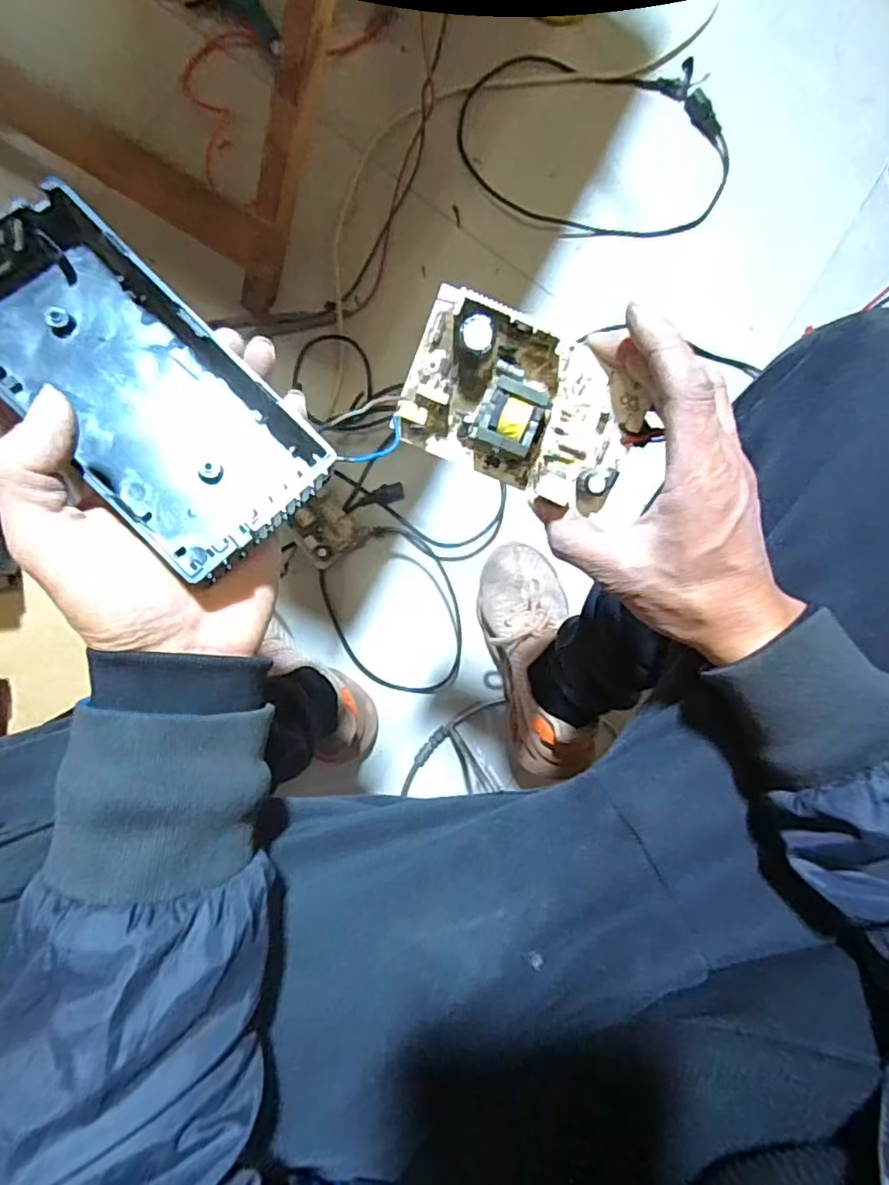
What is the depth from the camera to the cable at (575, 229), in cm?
76.6
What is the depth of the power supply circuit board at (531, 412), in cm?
31.6
